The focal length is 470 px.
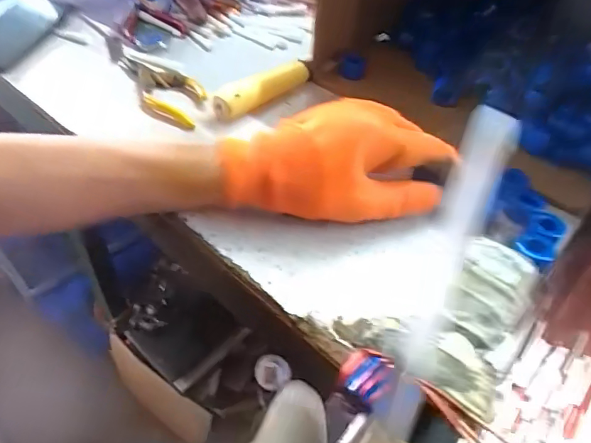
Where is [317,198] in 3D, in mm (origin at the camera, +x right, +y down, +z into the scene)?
(15, -16, 334)

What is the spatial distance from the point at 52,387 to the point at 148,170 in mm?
876

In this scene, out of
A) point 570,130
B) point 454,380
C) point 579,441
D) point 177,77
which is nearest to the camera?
point 454,380

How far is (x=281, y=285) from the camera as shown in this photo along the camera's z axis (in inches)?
12.91

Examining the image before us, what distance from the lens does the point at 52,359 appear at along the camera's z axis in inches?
39.44

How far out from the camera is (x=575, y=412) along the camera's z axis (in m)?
0.28

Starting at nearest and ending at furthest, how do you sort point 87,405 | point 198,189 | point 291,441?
point 291,441
point 198,189
point 87,405

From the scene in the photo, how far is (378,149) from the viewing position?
13.29 inches

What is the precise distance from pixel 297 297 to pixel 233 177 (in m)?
0.10

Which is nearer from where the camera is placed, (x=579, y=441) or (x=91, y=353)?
(x=579, y=441)

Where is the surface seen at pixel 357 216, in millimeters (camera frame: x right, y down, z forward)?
(47, -4, 362)

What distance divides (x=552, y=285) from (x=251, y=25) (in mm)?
480

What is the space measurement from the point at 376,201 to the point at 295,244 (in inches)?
2.73

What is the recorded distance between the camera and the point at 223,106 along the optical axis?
455 millimetres

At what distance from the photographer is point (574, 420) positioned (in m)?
0.28

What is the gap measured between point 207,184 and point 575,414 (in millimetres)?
271

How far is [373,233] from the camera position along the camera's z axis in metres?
0.37

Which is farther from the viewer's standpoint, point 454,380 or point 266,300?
point 266,300

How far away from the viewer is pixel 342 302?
0.32 meters

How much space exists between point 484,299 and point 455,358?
0.04 m

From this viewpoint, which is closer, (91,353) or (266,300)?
(266,300)

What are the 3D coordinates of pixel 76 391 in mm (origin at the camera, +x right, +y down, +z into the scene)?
(-479, 372, 996)

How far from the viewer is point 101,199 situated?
338 mm
